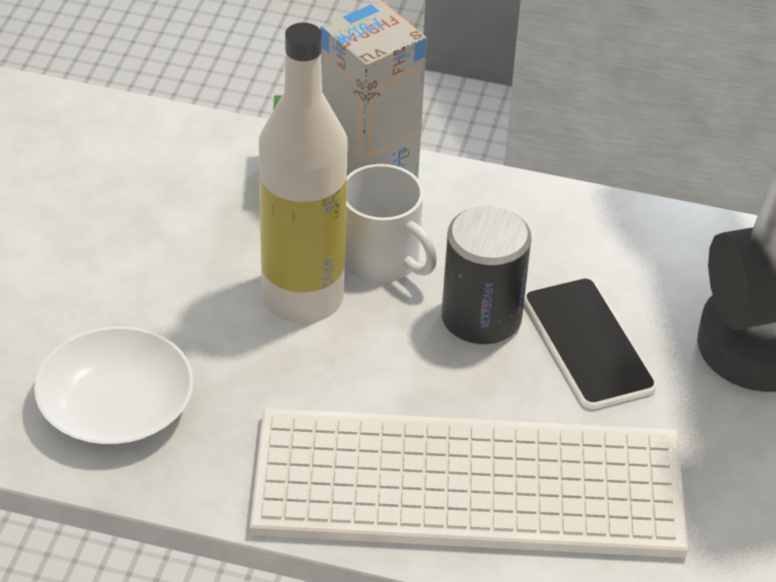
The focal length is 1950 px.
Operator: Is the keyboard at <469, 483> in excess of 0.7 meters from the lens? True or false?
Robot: True
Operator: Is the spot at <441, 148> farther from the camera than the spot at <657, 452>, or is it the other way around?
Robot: The spot at <441, 148>, it's more distant.
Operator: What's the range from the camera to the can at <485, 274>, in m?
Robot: 1.69 meters, roughly.
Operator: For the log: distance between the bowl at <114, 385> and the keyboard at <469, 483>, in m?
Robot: Roughly 0.33 meters in a straight line.
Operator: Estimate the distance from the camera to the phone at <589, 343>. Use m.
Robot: It's roughly 1.76 meters from the lens.
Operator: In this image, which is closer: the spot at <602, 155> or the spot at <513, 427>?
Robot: The spot at <513, 427> is the nearer one.
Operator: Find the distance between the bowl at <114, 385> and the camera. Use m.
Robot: 1.71 meters, roughly.
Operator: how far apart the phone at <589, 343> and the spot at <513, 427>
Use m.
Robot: About 0.13 meters apart.
